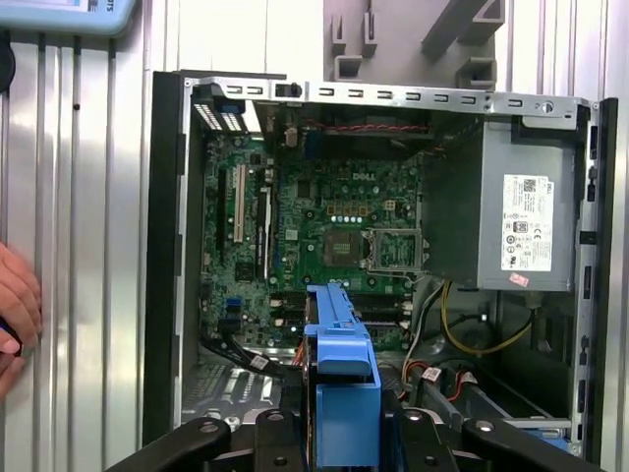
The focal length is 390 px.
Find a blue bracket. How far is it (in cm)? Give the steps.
Position in the image: (348, 405)
Edge pixels: (319, 377), (377, 372)
Apparent size = √((377 - 319)² + (377 - 372)²) = 58 px
Physical size ≈ 2.0 cm
Distance from the camera = focal length × physical size / apparent size = 390 × 2.0 / 58 = 13.4 cm
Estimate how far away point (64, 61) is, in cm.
45.2
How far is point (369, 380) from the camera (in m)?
0.13
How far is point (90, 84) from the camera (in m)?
0.46
